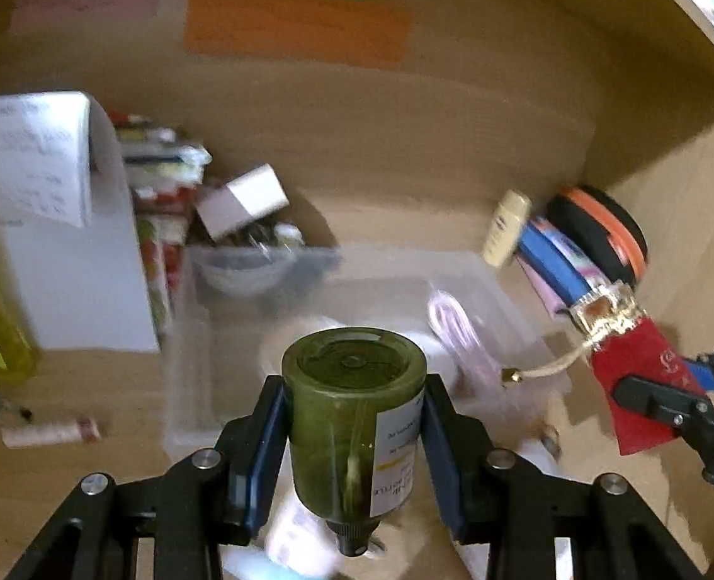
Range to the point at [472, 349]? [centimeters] 26.7
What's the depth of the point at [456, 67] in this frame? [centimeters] 34.7
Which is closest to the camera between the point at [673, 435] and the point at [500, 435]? point at [673, 435]
